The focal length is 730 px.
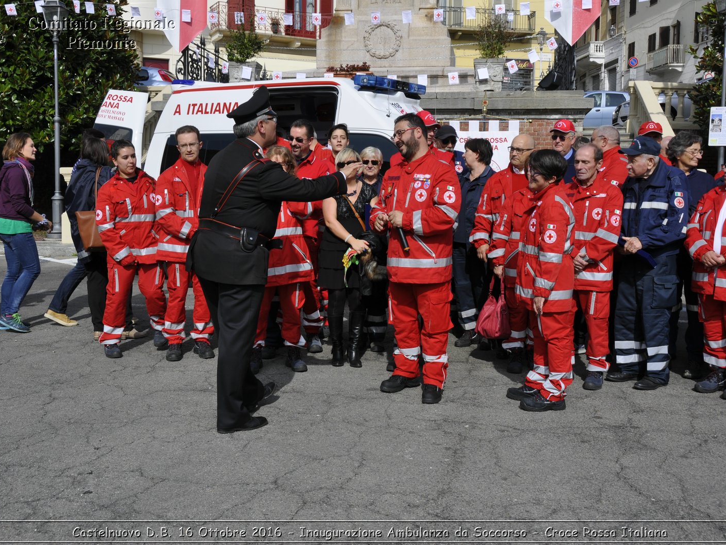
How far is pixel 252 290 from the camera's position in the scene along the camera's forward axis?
468 cm

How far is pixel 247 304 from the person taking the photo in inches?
184

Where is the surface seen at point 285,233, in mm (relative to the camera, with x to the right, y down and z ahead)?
(-653, -333, 6191)

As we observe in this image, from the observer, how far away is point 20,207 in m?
7.36

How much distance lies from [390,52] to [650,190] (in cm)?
1747

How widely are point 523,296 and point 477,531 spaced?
2188 millimetres

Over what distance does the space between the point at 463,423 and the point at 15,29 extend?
15.6 metres

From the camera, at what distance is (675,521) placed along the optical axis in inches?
138

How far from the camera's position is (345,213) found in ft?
20.6

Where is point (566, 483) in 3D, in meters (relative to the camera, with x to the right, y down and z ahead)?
(1.09, 1.13, 3.91)

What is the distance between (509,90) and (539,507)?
1790 cm

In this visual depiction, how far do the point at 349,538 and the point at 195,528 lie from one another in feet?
2.38

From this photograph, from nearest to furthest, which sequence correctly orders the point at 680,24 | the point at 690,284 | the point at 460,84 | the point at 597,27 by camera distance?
the point at 690,284, the point at 460,84, the point at 680,24, the point at 597,27

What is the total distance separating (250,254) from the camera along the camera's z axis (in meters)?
4.59

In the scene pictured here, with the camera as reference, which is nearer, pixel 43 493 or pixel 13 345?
pixel 43 493

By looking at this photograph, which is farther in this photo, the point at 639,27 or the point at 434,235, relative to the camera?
the point at 639,27

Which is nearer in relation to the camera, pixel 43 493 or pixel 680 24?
pixel 43 493

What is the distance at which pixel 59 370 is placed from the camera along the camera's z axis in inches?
245

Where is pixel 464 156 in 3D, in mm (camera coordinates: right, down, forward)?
(1014, -1157, 7314)

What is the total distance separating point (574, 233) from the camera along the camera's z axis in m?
5.20

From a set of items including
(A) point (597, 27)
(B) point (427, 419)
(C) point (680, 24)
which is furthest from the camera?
(A) point (597, 27)

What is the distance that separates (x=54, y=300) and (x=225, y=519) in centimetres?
530

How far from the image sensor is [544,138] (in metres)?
16.1
